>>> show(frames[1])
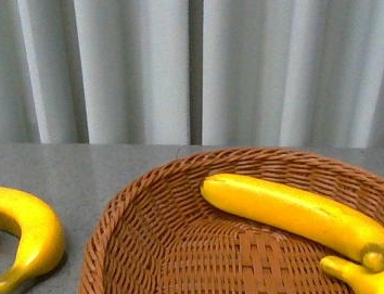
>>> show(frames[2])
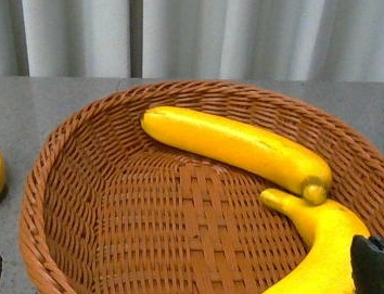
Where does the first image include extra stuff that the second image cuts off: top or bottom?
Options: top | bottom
top
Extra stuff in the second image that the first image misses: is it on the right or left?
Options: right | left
right
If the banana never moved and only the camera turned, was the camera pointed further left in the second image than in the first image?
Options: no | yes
no
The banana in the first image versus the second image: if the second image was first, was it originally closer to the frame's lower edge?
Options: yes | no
no
